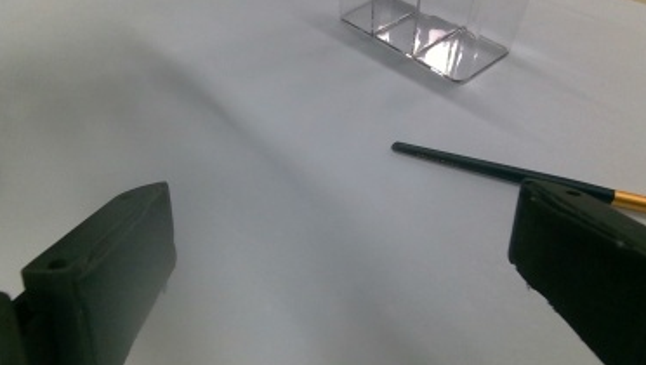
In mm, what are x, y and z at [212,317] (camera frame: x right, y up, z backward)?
(-50, -61, -170)

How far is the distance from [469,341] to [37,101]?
0.33 m

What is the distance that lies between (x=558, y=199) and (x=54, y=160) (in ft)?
0.90

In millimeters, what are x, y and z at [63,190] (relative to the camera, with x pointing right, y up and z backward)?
(-157, -5, -221)

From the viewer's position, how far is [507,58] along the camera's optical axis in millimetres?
268

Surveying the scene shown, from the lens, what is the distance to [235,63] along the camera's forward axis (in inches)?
11.35

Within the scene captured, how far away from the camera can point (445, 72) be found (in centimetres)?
25.6

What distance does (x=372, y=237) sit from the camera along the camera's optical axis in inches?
7.45

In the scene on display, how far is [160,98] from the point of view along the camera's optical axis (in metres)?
0.27

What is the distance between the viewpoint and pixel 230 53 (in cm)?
29.8

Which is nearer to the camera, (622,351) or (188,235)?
(622,351)

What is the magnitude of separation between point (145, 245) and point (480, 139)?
0.20 m

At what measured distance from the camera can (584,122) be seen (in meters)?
0.23

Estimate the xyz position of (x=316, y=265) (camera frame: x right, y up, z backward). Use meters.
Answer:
(-0.003, -0.039, -0.182)

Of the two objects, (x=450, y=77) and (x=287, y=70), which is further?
(x=287, y=70)

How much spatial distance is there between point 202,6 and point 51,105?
0.530ft

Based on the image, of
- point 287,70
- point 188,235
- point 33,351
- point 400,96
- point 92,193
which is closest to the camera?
point 33,351

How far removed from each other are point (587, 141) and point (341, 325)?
173mm

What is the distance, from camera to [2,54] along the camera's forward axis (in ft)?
1.07

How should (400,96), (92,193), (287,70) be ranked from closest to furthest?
(92,193) < (400,96) < (287,70)

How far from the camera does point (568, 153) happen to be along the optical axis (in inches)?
8.36

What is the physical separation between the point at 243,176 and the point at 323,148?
0.165 ft

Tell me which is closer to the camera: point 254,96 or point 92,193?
point 92,193
